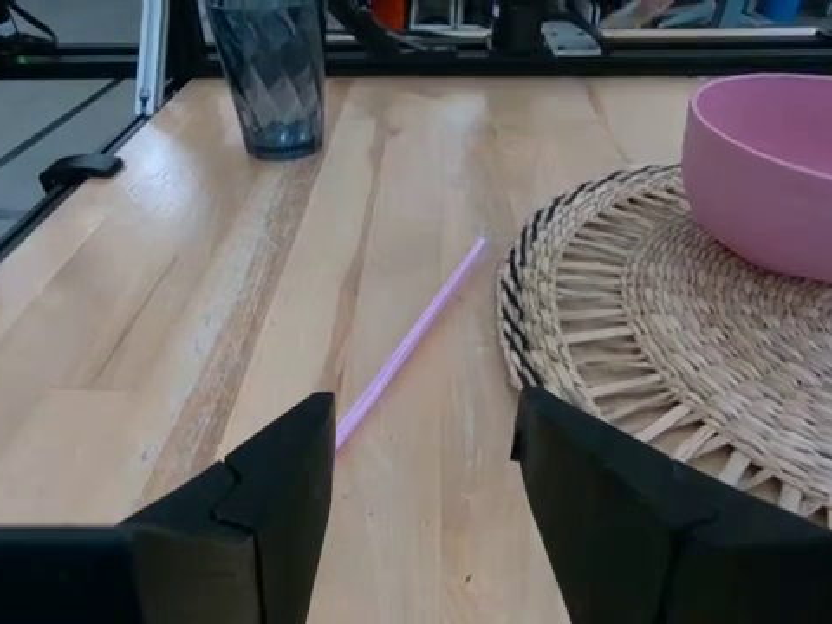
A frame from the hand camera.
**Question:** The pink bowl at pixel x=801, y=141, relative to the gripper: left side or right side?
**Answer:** right

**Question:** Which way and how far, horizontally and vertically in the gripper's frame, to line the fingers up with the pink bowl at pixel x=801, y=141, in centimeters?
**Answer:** right 25.7 and up 3.6

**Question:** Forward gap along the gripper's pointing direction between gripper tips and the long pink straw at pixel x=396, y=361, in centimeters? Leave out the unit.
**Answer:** 15.2

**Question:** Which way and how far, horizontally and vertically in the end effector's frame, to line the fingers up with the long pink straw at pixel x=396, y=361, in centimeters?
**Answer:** right 0.3 and down 6.1

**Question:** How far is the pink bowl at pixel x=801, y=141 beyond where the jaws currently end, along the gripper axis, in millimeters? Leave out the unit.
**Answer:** 263

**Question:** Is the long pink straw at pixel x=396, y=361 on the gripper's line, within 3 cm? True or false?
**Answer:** False

